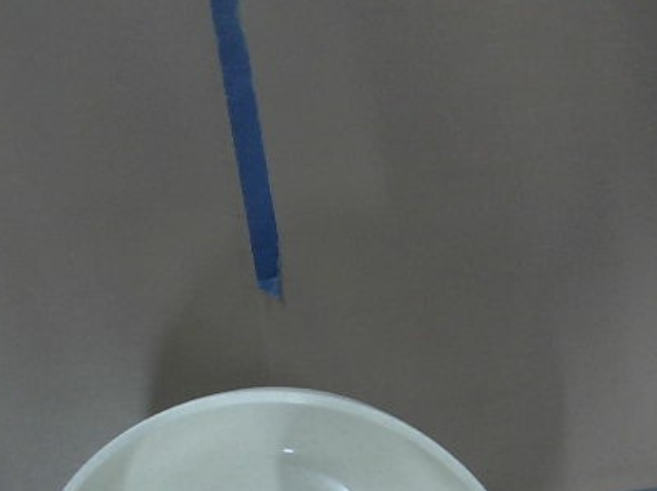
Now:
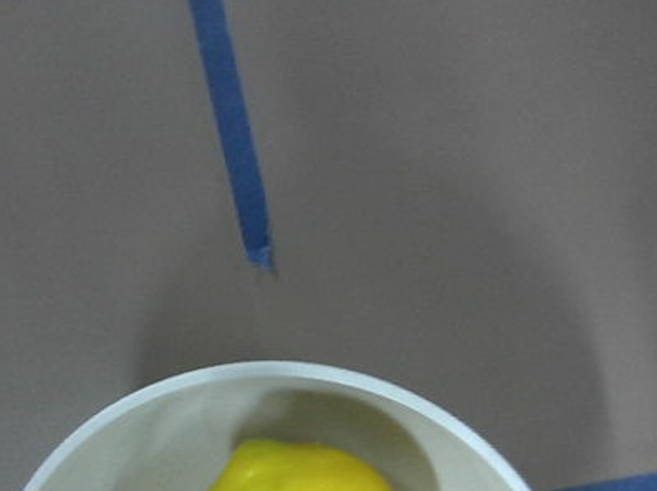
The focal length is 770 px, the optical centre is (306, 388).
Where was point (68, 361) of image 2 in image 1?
[89, 368]
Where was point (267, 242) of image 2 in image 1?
[277, 273]
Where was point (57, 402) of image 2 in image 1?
[76, 405]
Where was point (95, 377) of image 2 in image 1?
[113, 384]
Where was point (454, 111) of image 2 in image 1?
[450, 170]
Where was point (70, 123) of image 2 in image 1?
[105, 156]
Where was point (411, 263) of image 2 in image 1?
[404, 300]
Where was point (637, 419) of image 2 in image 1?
[593, 447]
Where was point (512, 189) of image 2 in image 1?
[496, 241]
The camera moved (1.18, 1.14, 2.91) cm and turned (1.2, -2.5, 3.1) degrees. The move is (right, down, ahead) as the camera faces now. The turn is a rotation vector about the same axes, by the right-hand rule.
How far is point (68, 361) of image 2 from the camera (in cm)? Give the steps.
Match in image 1: (89, 368)
Lens distortion: small
Without the rotation = (89, 368) rotated by (-1.2, 2.5, -3.1) degrees = (125, 395)
Parallax in x = 125 - 68 = 57 px
Pixels from centre = 125 - 306 = -181 px
Depth = (focal length × move right - pixels from centre × move ahead) / parallax = (770 × 1.18 - (-181) × 2.91) / 57 = (908.6 - (-526.71)) / 57 = 1435.31 / 57 = 25.2 cm
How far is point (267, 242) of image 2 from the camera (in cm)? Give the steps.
Match in image 1: (277, 273)
Lens distortion: small
Without the rotation = (277, 273) rotated by (-1.2, 2.5, -3.1) degrees = (305, 290)
Parallax in y = 290 - 242 = 48 px
Pixels from centre = 290 - 388 = -98 px
Depth = (focal length × move down - pixels from centre × move ahead) / parallax = (770 × 1.14 - (-98) × 2.91) / 48 = (877.8 - (-285.18)) / 48 = 1162.98 / 48 = 24.2 cm
